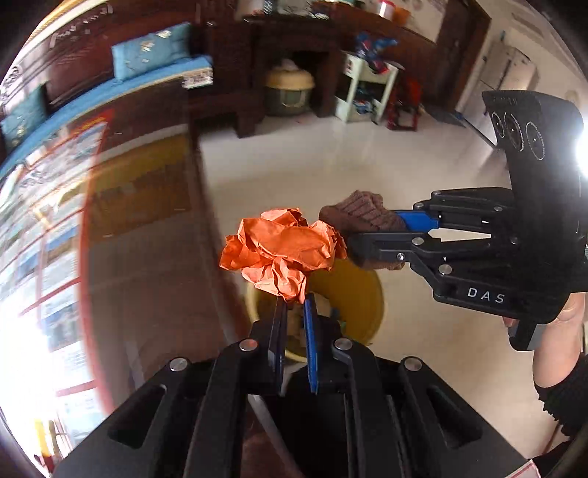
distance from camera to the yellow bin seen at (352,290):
21.9 in
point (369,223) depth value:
5.7 in
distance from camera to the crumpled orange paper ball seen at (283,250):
4.4 in
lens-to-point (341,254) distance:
5.0 in
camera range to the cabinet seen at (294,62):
43.6 in
